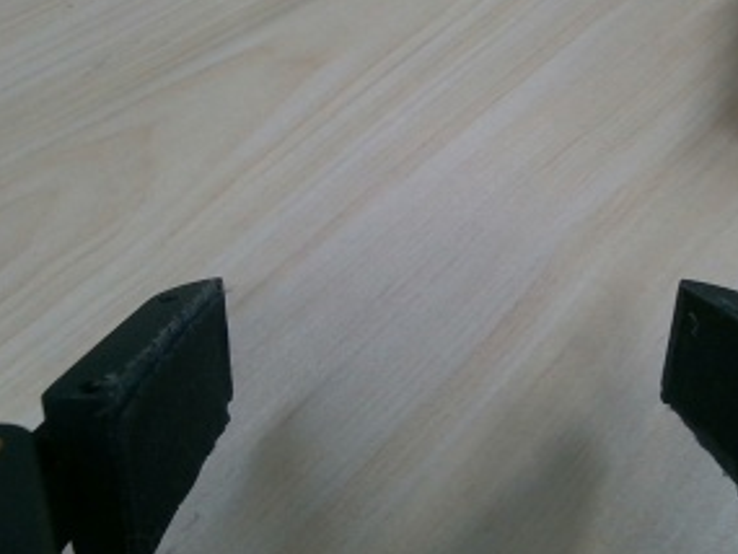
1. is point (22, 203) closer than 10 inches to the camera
Yep.
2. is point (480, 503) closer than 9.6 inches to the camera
Yep.
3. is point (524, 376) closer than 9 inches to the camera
Yep.
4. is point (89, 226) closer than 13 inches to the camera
Yep.
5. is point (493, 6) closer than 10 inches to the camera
Yep.
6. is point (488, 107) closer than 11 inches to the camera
Yep.
